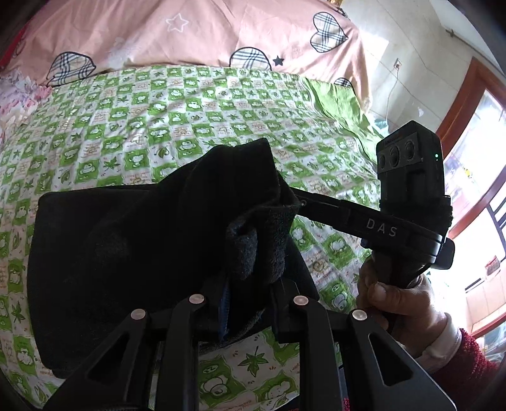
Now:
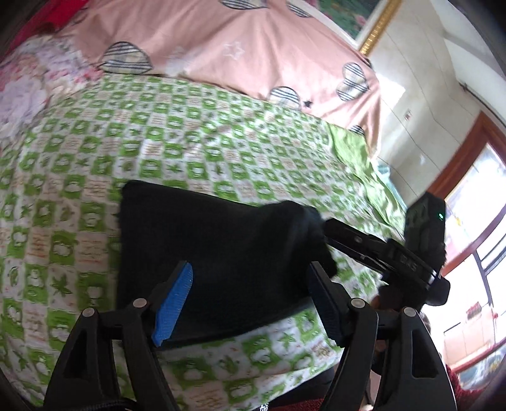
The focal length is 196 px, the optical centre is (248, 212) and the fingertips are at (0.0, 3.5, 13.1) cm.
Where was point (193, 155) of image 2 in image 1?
[134, 143]
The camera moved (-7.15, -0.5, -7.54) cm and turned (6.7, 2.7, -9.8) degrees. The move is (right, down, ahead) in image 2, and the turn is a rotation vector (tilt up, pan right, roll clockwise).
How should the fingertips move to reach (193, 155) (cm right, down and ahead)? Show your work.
Match in image 1: (134, 143)
Lens distortion: too large to triangulate
Depth ~ 33.3 cm
Right of the camera ~ -10.0 cm
Down from the camera ~ -10.4 cm
From the fingertips = (right, down, depth) - fingertips = (-10.0, -10.4, 33.3) - (0.0, 3.5, 13.1) = (-10.0, -13.9, 20.2) cm
Would closing now pinch that exact spot? no
